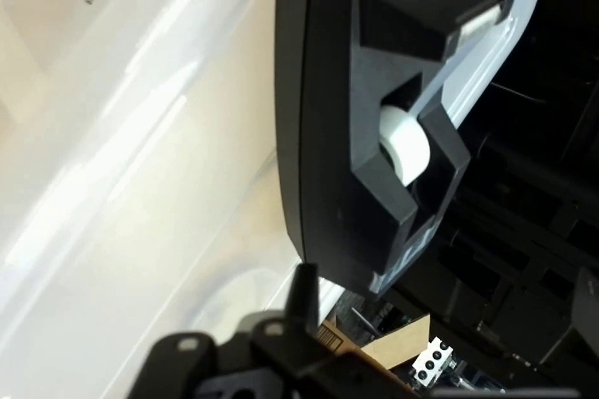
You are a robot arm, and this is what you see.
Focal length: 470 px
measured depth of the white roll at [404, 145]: 19.5 cm.
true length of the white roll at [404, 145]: 3.5 cm.
